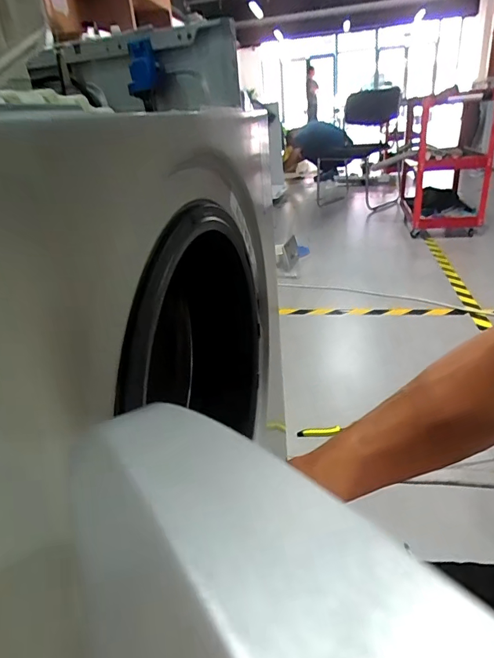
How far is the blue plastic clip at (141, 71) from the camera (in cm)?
54.9
